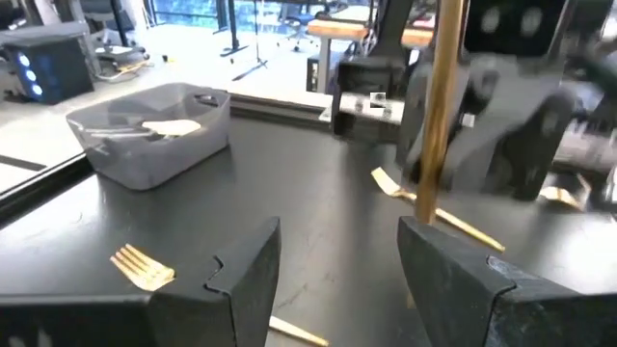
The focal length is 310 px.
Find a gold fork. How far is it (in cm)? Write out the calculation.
Location: (147, 273)
Opposite edges: (133, 283), (148, 258)
Size in pixels = sqrt((148 - 133)^2 + (283 - 258)^2) = 29 px
Real size: about 2.7 cm
Depth = focal length * real size / size in pixels = 310 * 2.7 / 29 = 28.9 cm
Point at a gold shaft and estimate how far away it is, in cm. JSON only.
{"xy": [434, 129], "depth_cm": 11.1}
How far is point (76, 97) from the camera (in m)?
2.822
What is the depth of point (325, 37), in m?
1.736
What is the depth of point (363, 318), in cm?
27.1
